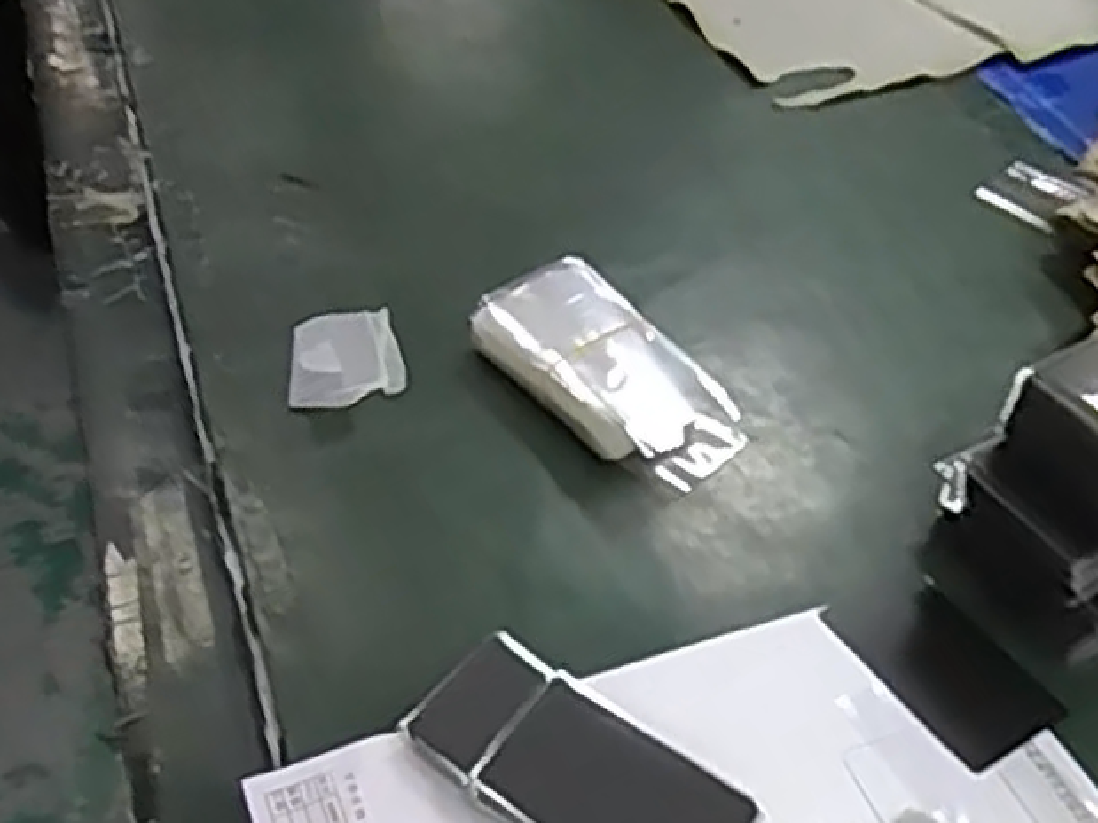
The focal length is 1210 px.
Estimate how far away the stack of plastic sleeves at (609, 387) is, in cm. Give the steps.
Edge pixels: (503, 285), (712, 475)
Physical span ≈ 13.2 cm
Span in pixels = √((712 − 503)² + (475 − 285)²) = 282 px
Depth = focal length × physical span / span in pixels = 1210 × 13.2 / 282 = 56.6 cm
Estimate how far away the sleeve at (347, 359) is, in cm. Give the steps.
Edge pixels: (290, 363), (405, 363)
Physical span ≈ 5.5 cm
Span in pixels = 405 − 290 = 115 px
Depth = focal length × physical span / span in pixels = 1210 × 5.5 / 115 = 57.9 cm
